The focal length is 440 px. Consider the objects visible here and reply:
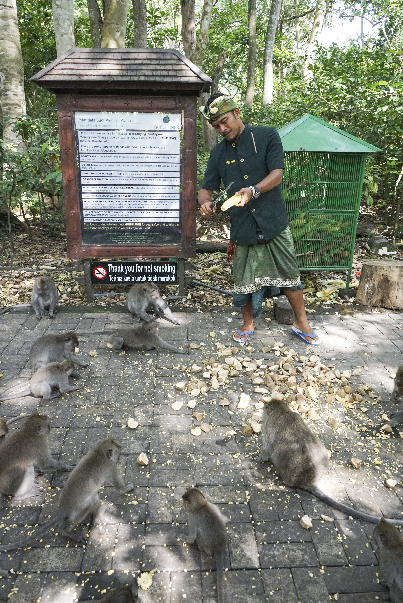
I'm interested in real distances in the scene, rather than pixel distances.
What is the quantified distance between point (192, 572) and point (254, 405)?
6.02ft

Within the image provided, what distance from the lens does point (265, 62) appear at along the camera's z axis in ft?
58.7

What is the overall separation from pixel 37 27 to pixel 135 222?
14560mm

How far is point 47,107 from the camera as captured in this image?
15.6m

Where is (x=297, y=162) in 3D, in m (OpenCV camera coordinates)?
(1.51, -2.18, 6.84)

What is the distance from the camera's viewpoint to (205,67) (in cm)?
2425

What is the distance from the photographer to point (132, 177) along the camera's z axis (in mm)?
6262

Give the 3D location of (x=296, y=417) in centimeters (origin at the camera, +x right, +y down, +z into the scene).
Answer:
(72, 88, 330)

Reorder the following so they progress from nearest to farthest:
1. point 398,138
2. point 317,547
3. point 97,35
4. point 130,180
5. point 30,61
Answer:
point 317,547
point 130,180
point 398,138
point 97,35
point 30,61

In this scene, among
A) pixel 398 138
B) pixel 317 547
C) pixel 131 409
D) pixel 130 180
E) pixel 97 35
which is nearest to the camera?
pixel 317 547

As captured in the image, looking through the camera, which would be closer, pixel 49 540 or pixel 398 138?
pixel 49 540

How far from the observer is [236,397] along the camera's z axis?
4375 millimetres

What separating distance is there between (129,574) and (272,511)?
41.1 inches

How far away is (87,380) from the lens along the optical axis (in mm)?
4648

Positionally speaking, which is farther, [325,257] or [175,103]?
[325,257]

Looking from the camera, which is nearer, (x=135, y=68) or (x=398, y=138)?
(x=135, y=68)

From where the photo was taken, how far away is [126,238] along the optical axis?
6.52 metres

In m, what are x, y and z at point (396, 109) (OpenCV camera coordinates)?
(3.55, -3.50, 7.91)

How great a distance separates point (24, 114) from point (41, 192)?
1769mm

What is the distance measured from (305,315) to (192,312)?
1728 millimetres

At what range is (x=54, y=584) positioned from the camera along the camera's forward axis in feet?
8.30

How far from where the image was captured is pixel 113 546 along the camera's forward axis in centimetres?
277

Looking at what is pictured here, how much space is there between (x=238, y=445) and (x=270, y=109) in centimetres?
1562
